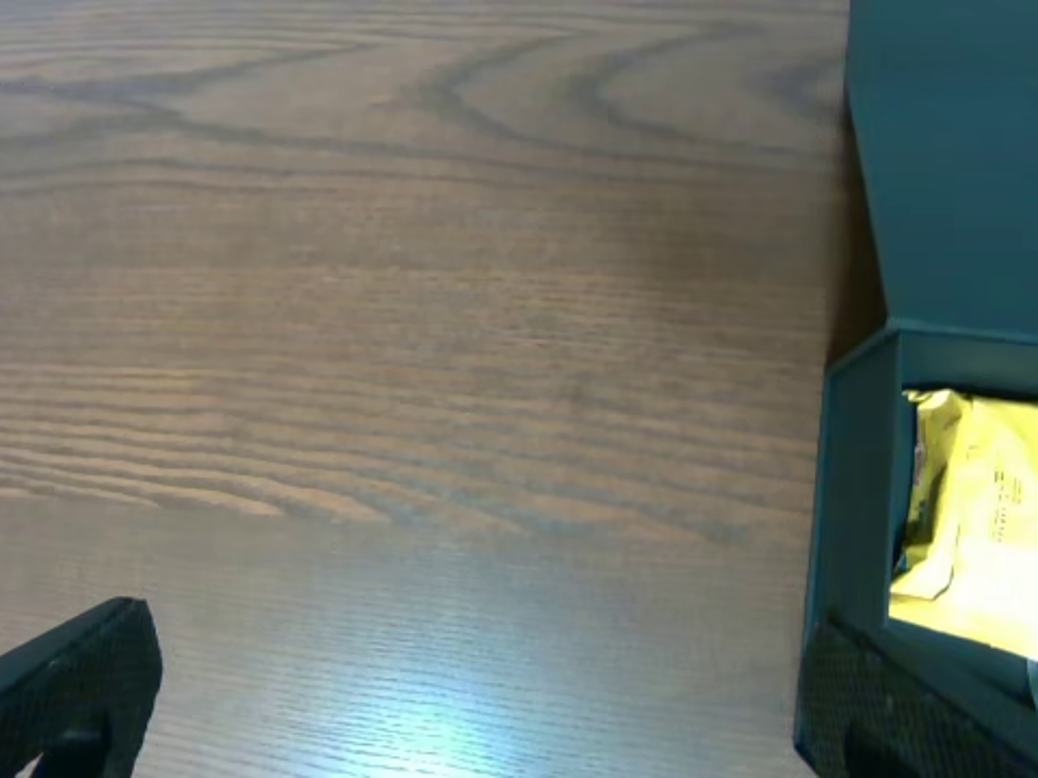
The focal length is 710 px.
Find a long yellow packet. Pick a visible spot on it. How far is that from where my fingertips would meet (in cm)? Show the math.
Where the fingertips would meet: pixel (467, 638), depth ≈ 9.5 cm
Long yellow packet: pixel (972, 584), depth ≈ 29.7 cm
Forward = object depth - fingertip depth = 29.7 - 9.5 = 20.2 cm
Right of the fingertips ≈ 21.3 cm
Down from the fingertips ≈ 5.0 cm
Total distance = sqrt(forward^2 + right^2 + down^2) = sqrt(20.2^2 + 21.3^2 + 5.0^2) = 29.8 cm
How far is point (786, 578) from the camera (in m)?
0.337
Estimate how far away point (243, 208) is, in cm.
42.5
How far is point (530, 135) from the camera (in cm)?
40.3
